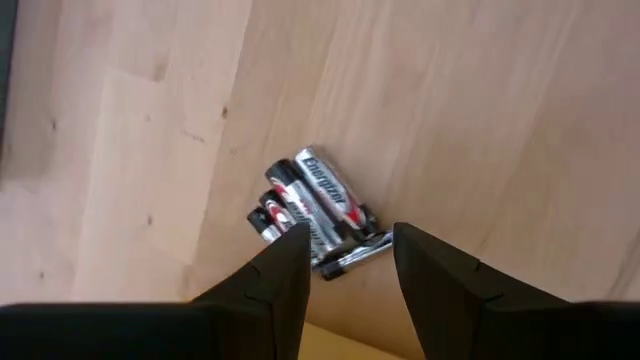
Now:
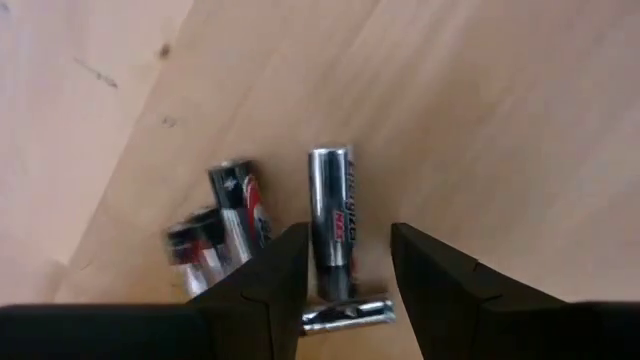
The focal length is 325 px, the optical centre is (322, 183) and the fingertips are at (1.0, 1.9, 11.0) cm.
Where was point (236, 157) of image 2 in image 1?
[274, 161]
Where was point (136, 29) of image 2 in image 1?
[208, 105]
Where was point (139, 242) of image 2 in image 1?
[229, 234]
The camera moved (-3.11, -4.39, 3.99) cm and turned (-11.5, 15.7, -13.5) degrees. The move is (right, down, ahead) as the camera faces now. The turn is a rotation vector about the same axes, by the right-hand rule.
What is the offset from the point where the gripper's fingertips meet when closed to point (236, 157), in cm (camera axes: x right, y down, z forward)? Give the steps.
Match in image 1: (274, 161)
Lens distortion: small
Corrected for the turn = (274, 161) rotated by (11.5, -15.7, 13.5) degrees = (189, 66)
Disparity in y = 66 - 157 = -91 px
Pixels from centre = 66 - 183 = -117 px
Depth = (focal length * move down - pixels from centre * move ahead) / disparity = (325 * (-4.39) - (-117) * 3.99) / (-91) = (-1426.75 - (-466.83)) / (-91) = -959.92 / (-91) = 10.5 cm
Right of the camera = (x - centre x) * depth / focal length = (236 - 322) * 10.5 / 325 = -2.8 cm
Down from the camera = (y - centre y) * depth / focal length = (157 - 183) * 10.5 / 325 = -0.8 cm
Offset = (right, down, depth) - fingertips = (-2.8, -0.8, 10.5) - (1.0, 1.9, 11.0) = (-3.8, -2.7, -0.5) cm
Between the fingers? no
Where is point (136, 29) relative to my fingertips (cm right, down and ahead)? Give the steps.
Match in image 1: (208, 105)
Lens distortion: small
Corrected for the turn = (208, 105) rotated by (11.5, -15.7, 13.5) degrees = (116, -30)
Disparity in y = -30 - 29 = -59 px
Pixels from centre = -30 - 183 = -213 px
Depth = (focal length * move down - pixels from centre * move ahead) / disparity = (325 * (-4.39) - (-213) * 3.99) / (-59) = (-1426.75 - (-849.87)) / (-59) = -576.88 / (-59) = 9.8 cm
Right of the camera = (x - centre x) * depth / focal length = (136 - 322) * 9.8 / 325 = -5.6 cm
Down from the camera = (y - centre y) * depth / focal length = (29 - 183) * 9.8 / 325 = -4.6 cm
Offset = (right, down, depth) - fingertips = (-5.6, -4.6, 9.8) - (1.0, 1.9, 11.0) = (-6.6, -6.5, -1.2) cm
Between the fingers? no
